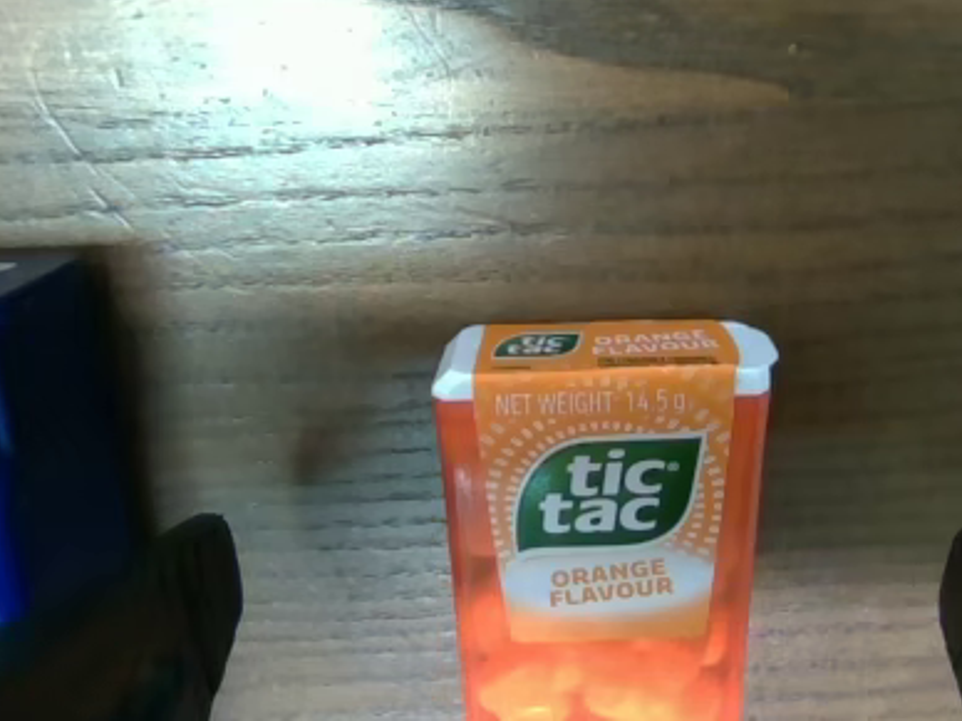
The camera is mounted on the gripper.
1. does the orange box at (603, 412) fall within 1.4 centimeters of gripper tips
No
